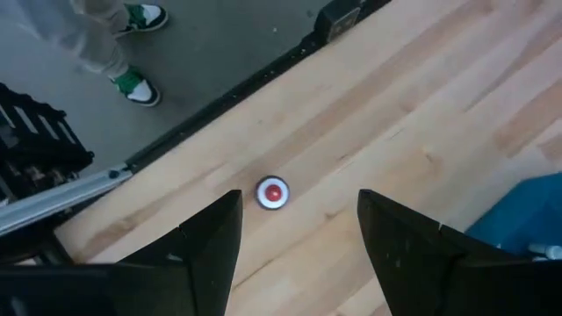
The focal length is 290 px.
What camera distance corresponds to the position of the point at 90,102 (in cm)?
116.5

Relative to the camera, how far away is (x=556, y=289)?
3.9cm

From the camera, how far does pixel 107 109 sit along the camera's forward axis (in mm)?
1166

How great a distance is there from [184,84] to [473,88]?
3.491ft

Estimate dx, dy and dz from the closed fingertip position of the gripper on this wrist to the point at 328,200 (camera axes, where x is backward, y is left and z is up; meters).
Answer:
(-0.248, -0.052, -0.036)

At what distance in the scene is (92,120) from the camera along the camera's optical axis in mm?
1159

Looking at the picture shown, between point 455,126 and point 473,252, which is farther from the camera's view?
point 455,126

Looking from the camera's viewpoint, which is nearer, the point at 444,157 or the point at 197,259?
the point at 197,259

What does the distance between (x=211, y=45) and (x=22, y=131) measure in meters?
0.958

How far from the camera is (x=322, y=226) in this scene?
0.353 m

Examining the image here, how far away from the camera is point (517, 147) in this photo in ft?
1.272

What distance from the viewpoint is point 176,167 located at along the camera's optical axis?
1.139ft

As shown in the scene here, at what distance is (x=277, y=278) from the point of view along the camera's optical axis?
34.1cm

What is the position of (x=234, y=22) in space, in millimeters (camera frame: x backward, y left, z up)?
(-1238, 190, 588)

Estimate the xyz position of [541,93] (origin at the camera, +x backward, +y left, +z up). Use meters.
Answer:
(-0.401, -0.373, 0.091)

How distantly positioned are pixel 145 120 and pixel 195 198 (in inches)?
37.92

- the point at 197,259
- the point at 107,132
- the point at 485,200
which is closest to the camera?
the point at 197,259

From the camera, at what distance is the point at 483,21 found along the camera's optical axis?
1.336ft

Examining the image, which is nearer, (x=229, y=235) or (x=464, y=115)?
(x=229, y=235)

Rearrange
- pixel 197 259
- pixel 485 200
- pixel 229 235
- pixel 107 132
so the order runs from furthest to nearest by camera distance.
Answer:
pixel 107 132 → pixel 485 200 → pixel 229 235 → pixel 197 259

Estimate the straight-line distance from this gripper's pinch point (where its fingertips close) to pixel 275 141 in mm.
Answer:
255

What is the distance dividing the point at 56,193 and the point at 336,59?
35.8 centimetres

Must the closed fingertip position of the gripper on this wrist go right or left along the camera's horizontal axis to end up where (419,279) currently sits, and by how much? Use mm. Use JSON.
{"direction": "right", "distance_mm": 24}

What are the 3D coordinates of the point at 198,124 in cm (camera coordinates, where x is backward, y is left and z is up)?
(-35.6, 10.0, 4.1)

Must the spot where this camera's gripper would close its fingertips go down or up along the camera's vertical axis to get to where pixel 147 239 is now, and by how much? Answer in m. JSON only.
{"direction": "down", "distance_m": 0.078}

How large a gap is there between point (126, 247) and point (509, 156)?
0.508m

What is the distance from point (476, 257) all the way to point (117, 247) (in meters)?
0.366
